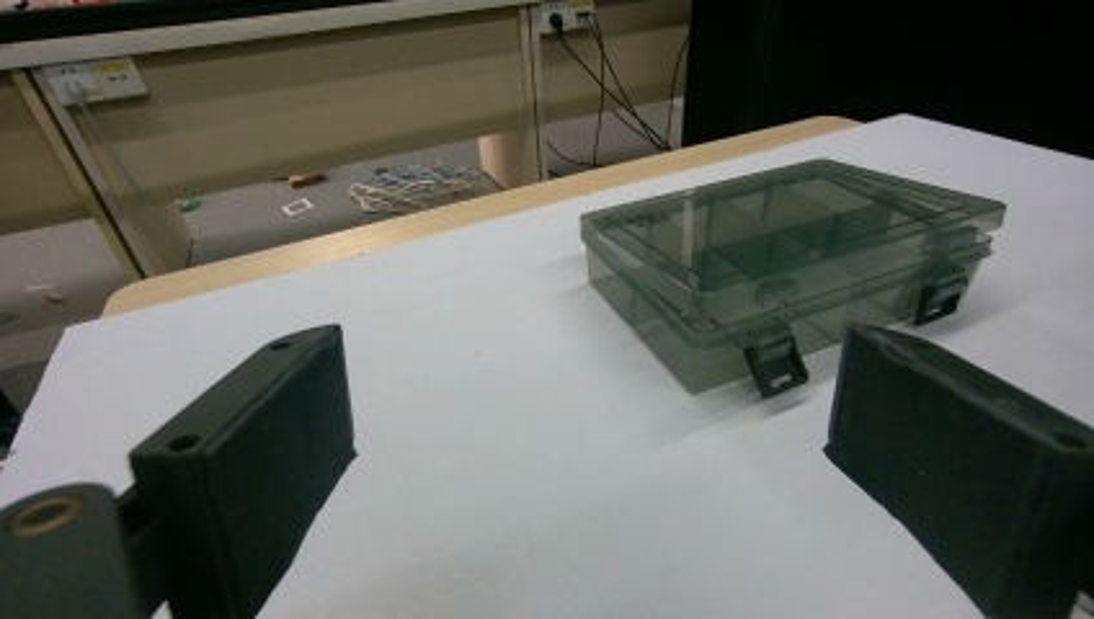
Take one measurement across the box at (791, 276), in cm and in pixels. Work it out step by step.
Actual span ~ 21.2 cm
Opposite edges: (622, 316), (989, 231)
Span in pixels = sqrt((989 - 622)**2 + (316 - 231)**2) = 377 px
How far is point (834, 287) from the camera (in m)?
0.291
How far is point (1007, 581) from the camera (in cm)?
6.3
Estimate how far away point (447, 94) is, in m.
1.660
